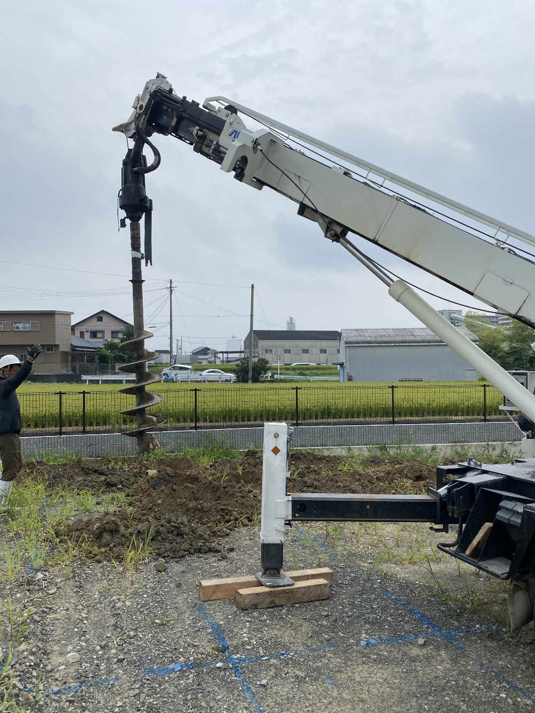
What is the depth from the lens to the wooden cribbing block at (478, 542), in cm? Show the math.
Edges: (487, 522), (470, 558)
Real span across the line of sight ≈ 30.8 cm
Apparent span = √((487 − 470)² + (558 − 522)²) = 40 px
Focal length ≈ 580 px
Depth = focal length × real span / apparent span = 580 × 30.8 / 40 = 446.6 cm
